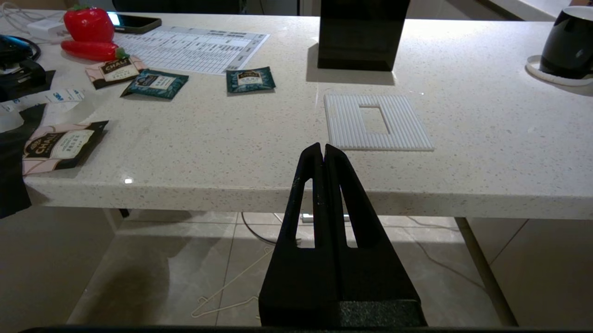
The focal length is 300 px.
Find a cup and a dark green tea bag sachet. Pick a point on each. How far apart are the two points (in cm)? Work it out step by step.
Cup: pixel (567, 56), depth ~ 48.9 cm
Dark green tea bag sachet: pixel (248, 80), depth ~ 48.6 cm
Gap in the image plane ~ 51.9 cm
Depth gap = 48.9 - 48.6 = 0.3 cm
Distance = sqrt(gap in the image plane**2 + depth gap**2) = sqrt(51.9**2 + 0.3**2) = 51.9 cm
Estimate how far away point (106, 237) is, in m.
1.24
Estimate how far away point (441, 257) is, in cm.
122.3
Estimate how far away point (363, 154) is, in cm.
36.3
